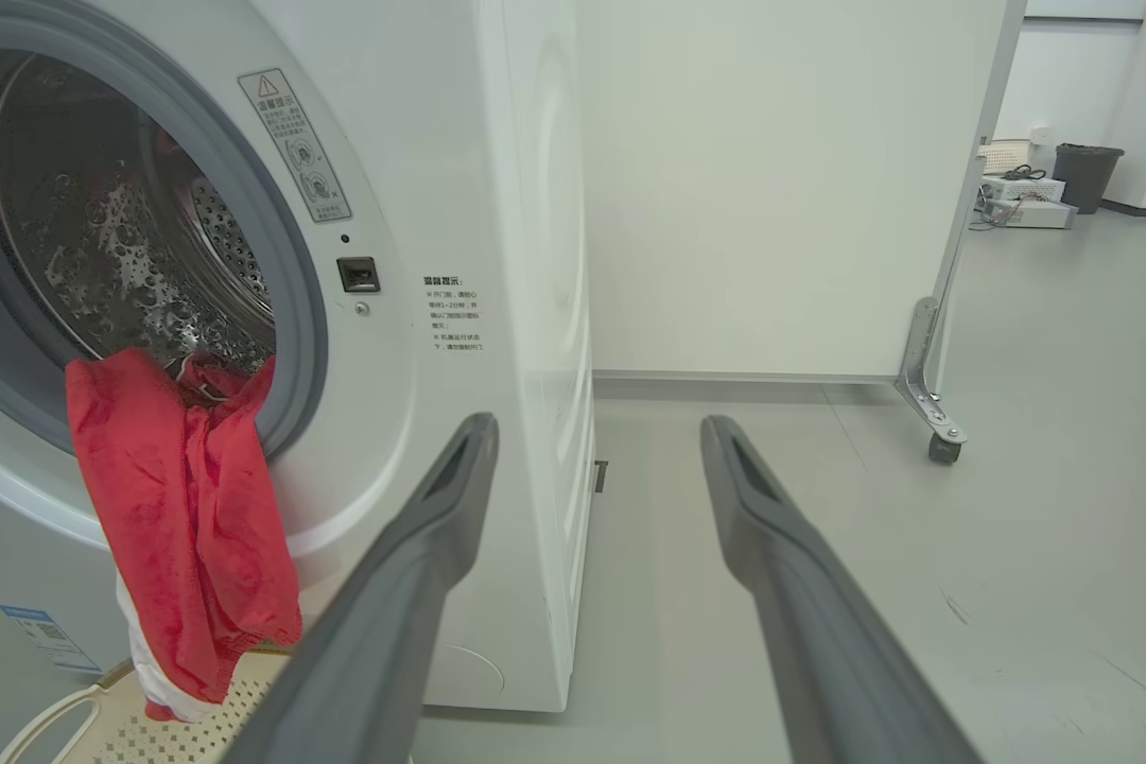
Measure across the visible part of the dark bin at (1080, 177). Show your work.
Physical size ≈ 31.9 cm
Endpoints: (1053, 172), (1106, 182)
Apparent size = √((1106 − 1053)² + (182 − 172)²) = 54 px
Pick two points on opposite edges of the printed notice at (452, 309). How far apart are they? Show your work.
Physical size ≈ 4.3 cm
Endpoints: (449, 277), (457, 352)
Apparent size = √((457 − 449)² + (352 − 277)²) = 75 px
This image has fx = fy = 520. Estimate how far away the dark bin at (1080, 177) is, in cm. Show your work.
Depth = focal length × physical size / apparent size = 520 × 31.9 / 54 = 307.2 cm
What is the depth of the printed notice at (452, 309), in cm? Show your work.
Depth = focal length × physical size / apparent size = 520 × 4.3 / 75 = 29.8 cm
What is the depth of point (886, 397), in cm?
110.0
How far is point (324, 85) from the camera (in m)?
0.24
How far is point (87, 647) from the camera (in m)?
0.53
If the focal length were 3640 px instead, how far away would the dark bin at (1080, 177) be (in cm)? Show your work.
Depth = focal length × physical size / apparent size = 3640 × 31.9 / 54 = 2150.3 cm
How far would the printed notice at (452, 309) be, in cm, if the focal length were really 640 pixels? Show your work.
Depth = focal length × physical size / apparent size = 640 × 4.3 / 75 = 36.7 cm
